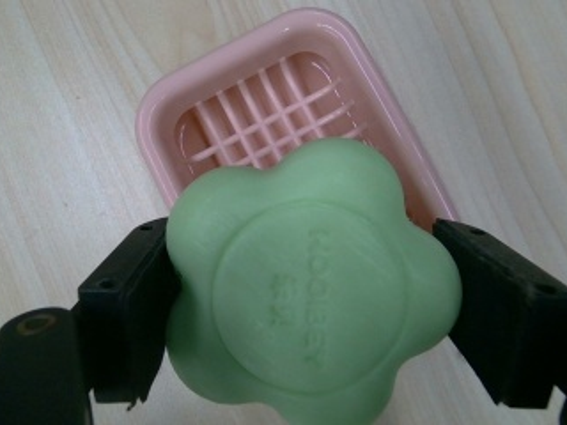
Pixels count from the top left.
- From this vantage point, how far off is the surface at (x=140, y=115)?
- The depth is 12.8 cm.
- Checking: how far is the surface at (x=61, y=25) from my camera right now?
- It's about 16.4 cm away.
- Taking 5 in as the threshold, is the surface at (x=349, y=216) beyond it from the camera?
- nope
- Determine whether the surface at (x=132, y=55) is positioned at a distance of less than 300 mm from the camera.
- yep
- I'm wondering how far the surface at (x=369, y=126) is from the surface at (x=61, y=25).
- Somewhere around 14.0 cm.
